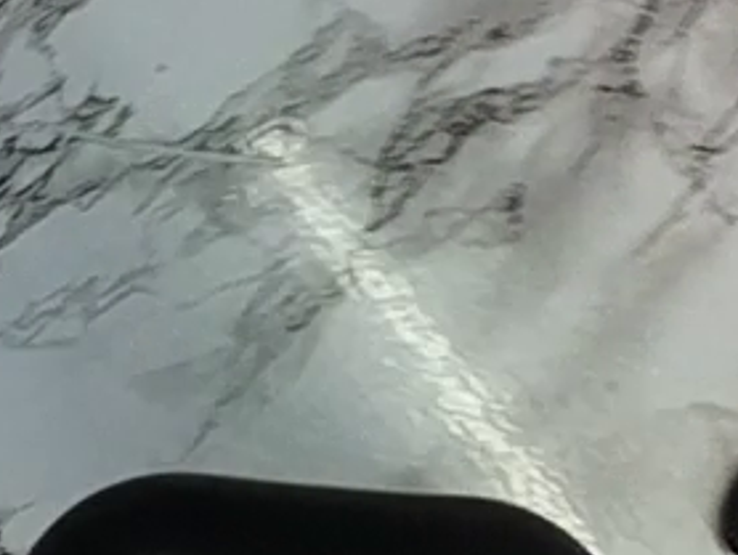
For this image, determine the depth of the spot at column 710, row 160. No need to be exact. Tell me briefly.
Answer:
Depth: 7 in.
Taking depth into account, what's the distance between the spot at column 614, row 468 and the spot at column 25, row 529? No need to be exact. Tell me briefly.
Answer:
approx 4 in
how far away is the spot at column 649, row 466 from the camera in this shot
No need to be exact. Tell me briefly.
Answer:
Approximately 6 in.
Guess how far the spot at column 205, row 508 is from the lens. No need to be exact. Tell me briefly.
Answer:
Roughly 3 in from the viewpoint.
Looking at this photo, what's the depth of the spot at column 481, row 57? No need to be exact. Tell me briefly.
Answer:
7 in.
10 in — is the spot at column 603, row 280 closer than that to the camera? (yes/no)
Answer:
Yes
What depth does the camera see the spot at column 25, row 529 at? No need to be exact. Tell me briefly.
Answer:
6 in or so.
